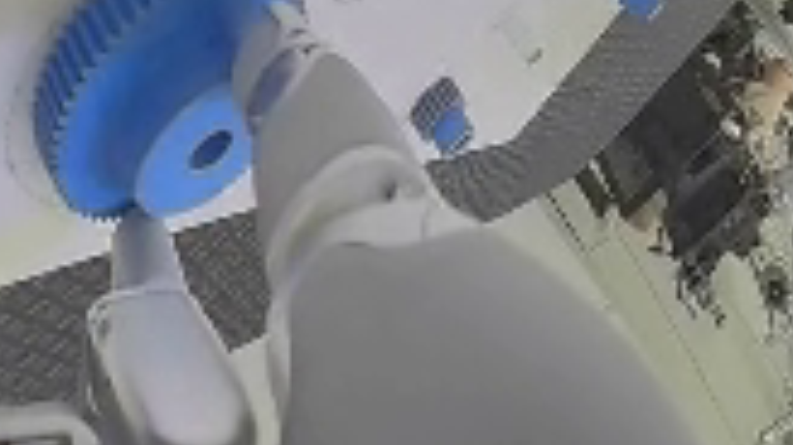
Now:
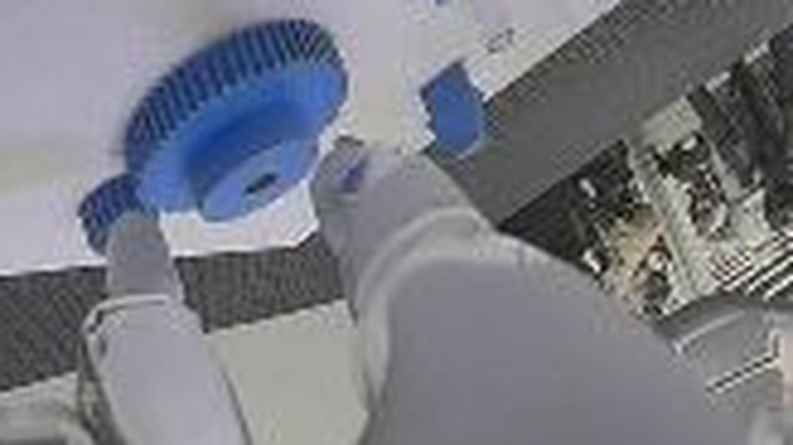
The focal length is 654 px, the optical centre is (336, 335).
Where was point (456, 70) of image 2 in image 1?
out of view
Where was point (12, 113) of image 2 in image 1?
[400, 35]
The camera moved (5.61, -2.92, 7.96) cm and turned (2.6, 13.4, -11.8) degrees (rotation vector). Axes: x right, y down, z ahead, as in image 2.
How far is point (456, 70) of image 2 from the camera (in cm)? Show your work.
In image 1: out of view, so can't triangulate
Depth by eye ~ 22.9 cm
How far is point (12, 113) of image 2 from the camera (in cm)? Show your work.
In image 1: (400, 35)
Lens distortion: too large to triangulate
Depth by eye ~ 12.6 cm
